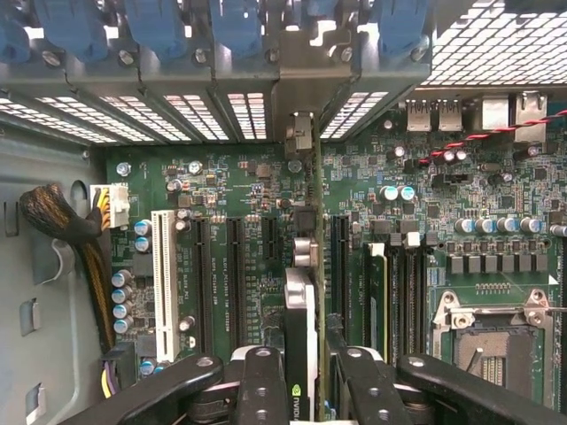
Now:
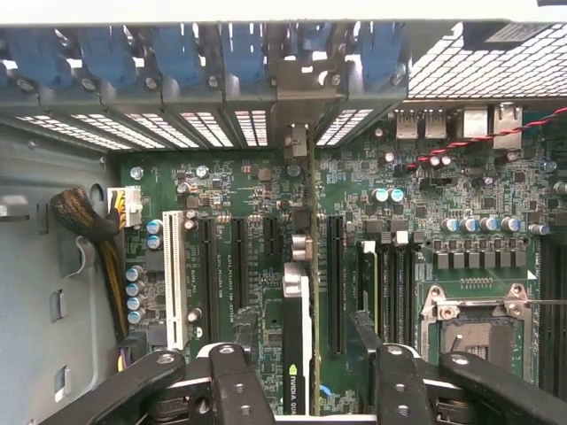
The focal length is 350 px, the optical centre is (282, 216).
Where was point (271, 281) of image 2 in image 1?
[270, 286]
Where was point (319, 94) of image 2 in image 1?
[326, 72]
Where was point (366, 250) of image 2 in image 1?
[374, 253]
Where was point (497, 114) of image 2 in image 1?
[519, 104]
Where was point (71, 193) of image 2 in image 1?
[43, 190]
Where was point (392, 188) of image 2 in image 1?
[401, 185]
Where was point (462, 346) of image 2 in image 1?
[479, 357]
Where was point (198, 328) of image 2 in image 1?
[191, 338]
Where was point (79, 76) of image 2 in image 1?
[39, 48]
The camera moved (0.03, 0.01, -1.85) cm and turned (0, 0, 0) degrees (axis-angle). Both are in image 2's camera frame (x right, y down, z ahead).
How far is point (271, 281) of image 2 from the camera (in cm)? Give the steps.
In image 1: (270, 286)
Lens distortion: small
With the camera's turn undone = (270, 286) rotated by (0, 0, 0) degrees = (270, 286)
Parallax in y = 286 − 281 = 5 px, too small to triangulate
Depth by eye ≈ 22.7 cm
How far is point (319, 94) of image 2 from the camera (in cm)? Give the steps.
In image 1: (326, 72)
Lens distortion: small
With the camera's turn undone = (326, 72) rotated by (0, 0, 0) degrees = (326, 72)
Parallax in y = 72 − 94 = -22 px
Pixels from centre = 72 − 216 = -144 px
Depth = (focal length × move down − pixels from centre × move ahead) / parallax = (350 × 0.01 − (-144) × (-1.85)) / (-22) = (3.5 − 266.4) / (-22) = -262.9 / (-22) = 11.9 cm
